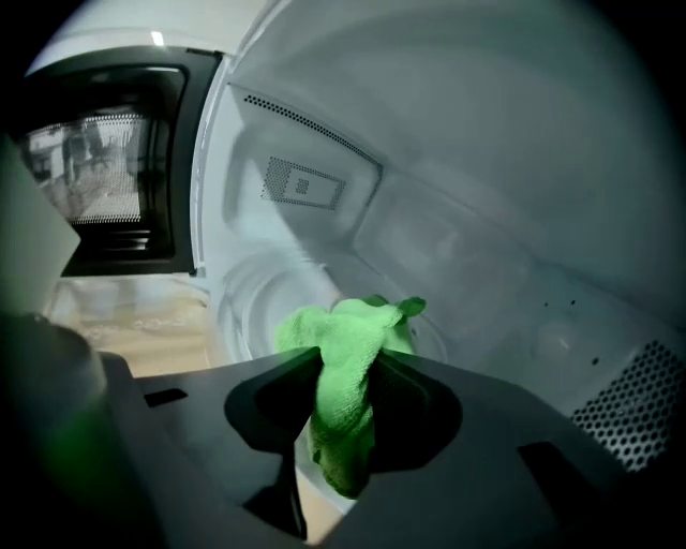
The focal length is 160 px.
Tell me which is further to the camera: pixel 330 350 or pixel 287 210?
pixel 287 210

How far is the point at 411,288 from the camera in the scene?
0.287 metres

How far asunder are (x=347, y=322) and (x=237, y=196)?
7.00 inches

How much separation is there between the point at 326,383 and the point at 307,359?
18 millimetres

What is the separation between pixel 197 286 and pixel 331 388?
0.208 m

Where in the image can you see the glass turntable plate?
(252, 307)

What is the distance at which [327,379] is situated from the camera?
0.079m

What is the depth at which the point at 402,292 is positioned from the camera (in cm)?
29.7

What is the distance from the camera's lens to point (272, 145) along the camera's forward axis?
0.141 m

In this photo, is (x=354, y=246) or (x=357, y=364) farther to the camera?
(x=354, y=246)

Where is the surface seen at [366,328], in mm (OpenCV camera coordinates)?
(12, 33, 88)

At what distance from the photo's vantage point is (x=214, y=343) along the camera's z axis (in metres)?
0.136

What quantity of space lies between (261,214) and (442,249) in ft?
0.903

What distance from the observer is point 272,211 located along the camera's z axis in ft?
0.671

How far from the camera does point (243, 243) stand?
0.615 feet

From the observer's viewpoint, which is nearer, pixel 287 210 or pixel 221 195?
pixel 221 195

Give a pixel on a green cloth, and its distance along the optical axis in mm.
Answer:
[349,375], 77 mm

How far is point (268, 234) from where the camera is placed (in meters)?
0.214

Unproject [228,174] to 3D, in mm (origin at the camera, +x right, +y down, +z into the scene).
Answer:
(-117, -98, 130)
